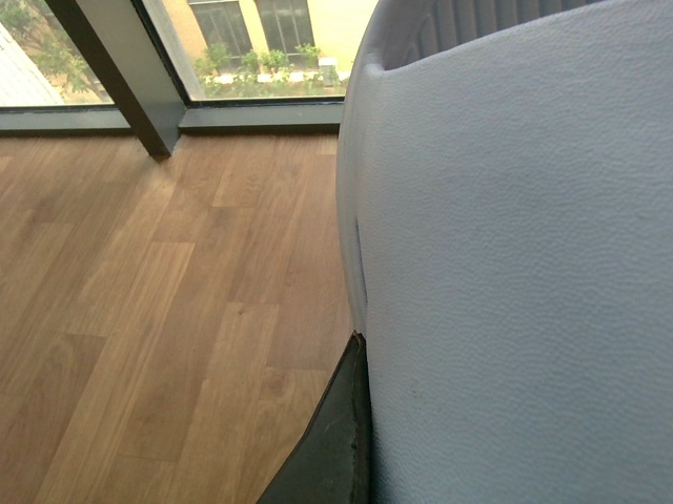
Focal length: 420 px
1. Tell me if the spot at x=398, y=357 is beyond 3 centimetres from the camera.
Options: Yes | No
Yes
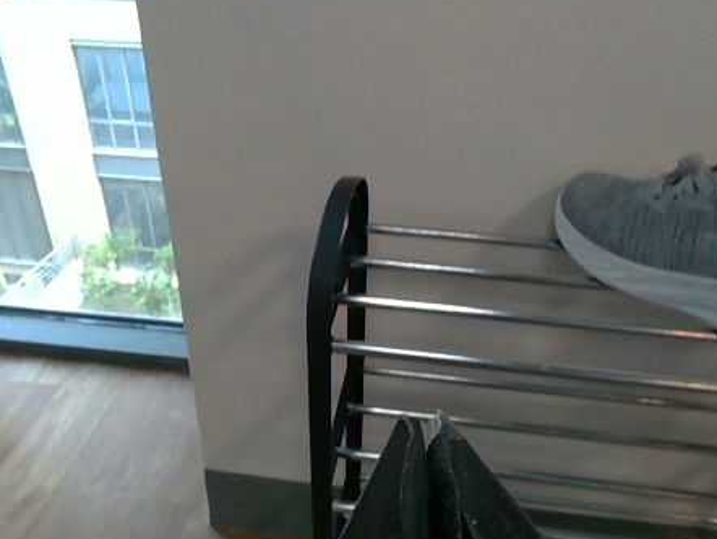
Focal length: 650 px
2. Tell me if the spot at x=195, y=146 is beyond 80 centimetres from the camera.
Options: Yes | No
No
